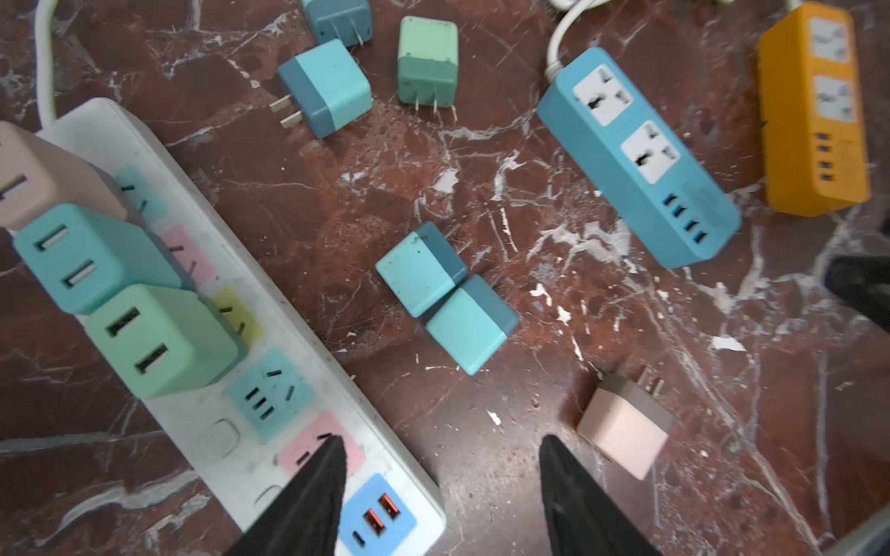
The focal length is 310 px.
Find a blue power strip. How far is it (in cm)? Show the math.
Location: (675, 207)
Opposite edges: (561, 72), (714, 255)
Size in the image = √((714 − 561)² + (255 − 72)²) = 239 px
Actual size ≈ 15.9 cm
Distance from the camera = focal length × actual size / size in the image = 310 × 15.9 / 239 = 20.6 cm
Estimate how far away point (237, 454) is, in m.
0.16
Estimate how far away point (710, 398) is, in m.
0.23
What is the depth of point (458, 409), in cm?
20.8
